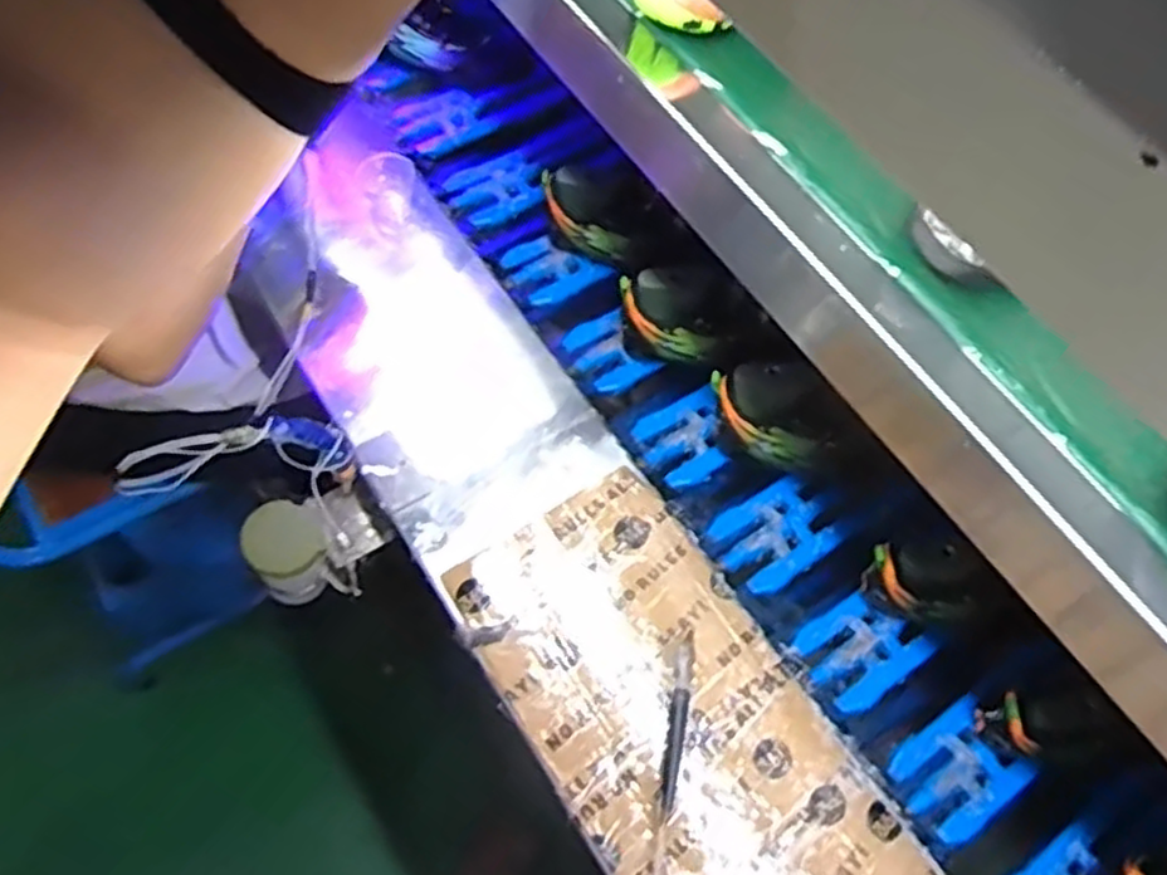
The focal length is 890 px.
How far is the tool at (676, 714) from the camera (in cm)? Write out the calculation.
Opposite edges: (687, 631), (667, 822)
Real span parallel to the image plane ≈ 17.3 cm
Span in the image = √((687 − 667)² + (822 − 631)²) = 192 px
Depth = focal length × real span ÷ span in the image = 890 × 17.3 ÷ 192 = 80.2 cm
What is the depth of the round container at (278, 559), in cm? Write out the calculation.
Opposite edges: (286, 500), (286, 605)
Real span parallel to the image plane ≈ 10.7 cm
Span in the image = 605 − 500 = 105 px
Depth = focal length × real span ÷ span in the image = 890 × 10.7 ÷ 105 = 90.7 cm
